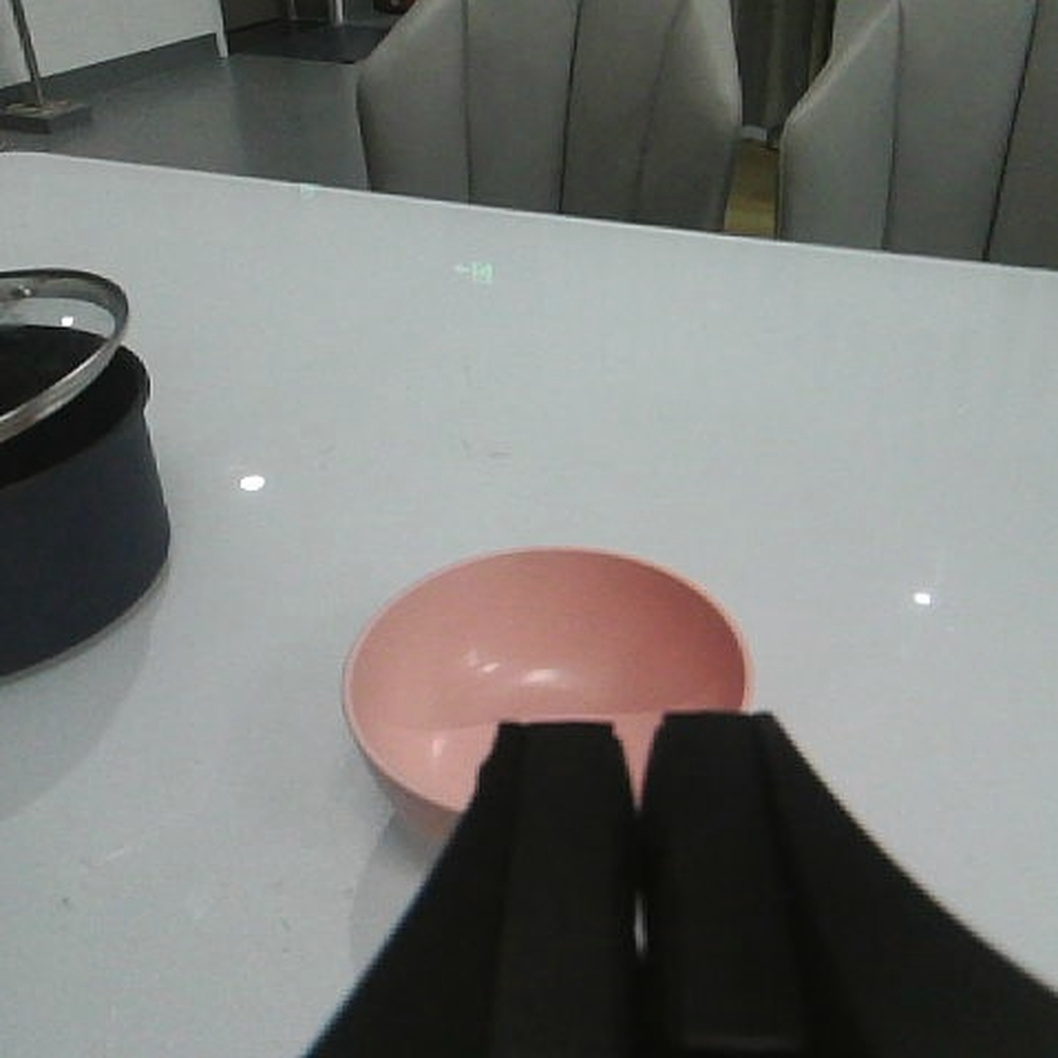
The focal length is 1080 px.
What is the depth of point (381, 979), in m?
0.07
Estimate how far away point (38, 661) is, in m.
0.43
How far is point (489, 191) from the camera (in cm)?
139.4
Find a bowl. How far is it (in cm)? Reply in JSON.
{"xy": [517, 637], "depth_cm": 40.8}
